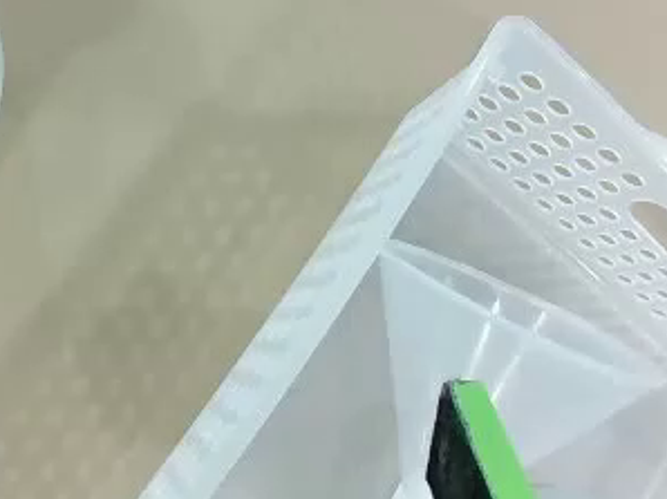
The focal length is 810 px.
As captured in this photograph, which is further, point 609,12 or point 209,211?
point 609,12

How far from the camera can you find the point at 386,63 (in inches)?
11.47

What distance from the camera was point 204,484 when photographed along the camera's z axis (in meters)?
0.192

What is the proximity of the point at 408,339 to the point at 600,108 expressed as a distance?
10.7 cm

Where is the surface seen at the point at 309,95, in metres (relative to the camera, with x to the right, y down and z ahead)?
(-0.008, -0.054, 0.280)

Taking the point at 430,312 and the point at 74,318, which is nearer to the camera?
the point at 74,318

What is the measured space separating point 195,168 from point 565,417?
0.575 ft

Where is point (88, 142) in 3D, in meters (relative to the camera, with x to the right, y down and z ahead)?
(-0.079, -0.035, 0.253)

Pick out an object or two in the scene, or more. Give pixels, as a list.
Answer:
- clear funnel [498,363]

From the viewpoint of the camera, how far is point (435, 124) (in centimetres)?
22.5

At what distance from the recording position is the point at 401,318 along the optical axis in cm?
28.9

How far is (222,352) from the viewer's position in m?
0.266

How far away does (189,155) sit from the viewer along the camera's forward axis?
0.867 feet

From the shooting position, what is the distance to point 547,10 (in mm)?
320

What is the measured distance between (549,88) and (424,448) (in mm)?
135

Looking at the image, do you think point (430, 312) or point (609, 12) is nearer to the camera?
point (430, 312)

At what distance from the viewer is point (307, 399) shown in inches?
10.85

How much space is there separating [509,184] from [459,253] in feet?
0.107
